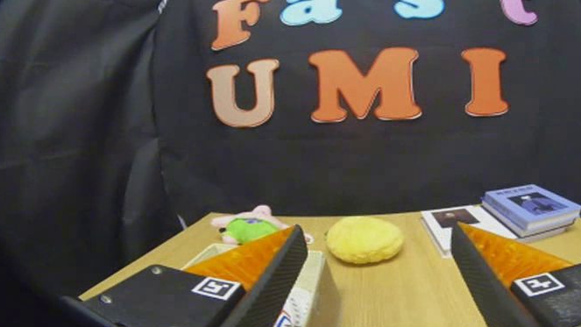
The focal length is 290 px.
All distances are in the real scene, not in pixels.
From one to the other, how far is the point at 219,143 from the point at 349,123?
0.495 m

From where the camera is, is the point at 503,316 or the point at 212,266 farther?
the point at 212,266

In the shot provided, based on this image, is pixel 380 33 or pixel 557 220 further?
pixel 380 33

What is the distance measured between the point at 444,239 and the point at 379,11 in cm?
86.2

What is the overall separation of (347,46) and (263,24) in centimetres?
34.7

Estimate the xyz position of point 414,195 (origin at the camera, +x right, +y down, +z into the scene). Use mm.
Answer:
(407, 129, 888)

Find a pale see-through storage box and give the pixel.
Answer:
[306,316]

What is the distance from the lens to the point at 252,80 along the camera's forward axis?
0.994 m

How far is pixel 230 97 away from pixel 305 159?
1.252ft

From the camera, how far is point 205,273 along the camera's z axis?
0.377ft

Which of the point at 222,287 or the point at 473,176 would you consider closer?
the point at 222,287

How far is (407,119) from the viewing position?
2.817 ft

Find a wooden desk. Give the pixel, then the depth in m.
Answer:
(405, 322), 0.361 m

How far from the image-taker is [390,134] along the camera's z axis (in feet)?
2.893

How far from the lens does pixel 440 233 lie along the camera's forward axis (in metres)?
0.605

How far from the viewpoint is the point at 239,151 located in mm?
1051

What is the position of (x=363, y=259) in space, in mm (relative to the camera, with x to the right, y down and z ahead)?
(126, 214, 509)

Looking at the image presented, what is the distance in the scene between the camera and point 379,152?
90.1cm

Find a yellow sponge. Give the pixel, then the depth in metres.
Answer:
(364, 239), 0.520 metres

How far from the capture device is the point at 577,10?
547mm
